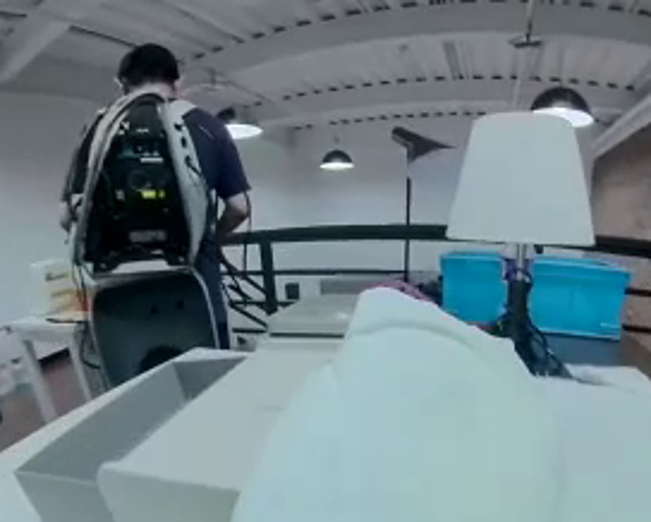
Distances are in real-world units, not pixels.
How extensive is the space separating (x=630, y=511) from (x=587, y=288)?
22.46 inches

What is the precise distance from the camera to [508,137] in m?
0.492

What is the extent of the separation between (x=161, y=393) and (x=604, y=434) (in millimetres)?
499

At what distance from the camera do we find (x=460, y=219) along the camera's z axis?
0.544m

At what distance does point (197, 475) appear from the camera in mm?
162

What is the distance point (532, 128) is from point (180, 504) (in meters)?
0.562

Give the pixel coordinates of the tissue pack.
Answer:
(403, 482)

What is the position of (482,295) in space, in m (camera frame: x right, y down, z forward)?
(0.323, 0.059, 0.717)

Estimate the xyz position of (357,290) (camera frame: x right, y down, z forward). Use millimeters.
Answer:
(91, 82, 1047)

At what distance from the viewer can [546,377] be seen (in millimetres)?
434

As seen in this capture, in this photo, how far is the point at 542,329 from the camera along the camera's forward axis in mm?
680

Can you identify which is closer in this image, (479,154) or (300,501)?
(300,501)

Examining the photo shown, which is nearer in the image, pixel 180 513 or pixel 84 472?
pixel 180 513

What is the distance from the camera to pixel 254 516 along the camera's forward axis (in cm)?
6.2

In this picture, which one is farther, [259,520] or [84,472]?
[84,472]

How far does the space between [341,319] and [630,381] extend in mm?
528

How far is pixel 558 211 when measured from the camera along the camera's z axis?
0.430 m

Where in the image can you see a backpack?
(147, 190)

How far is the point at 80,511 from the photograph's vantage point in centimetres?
19.0
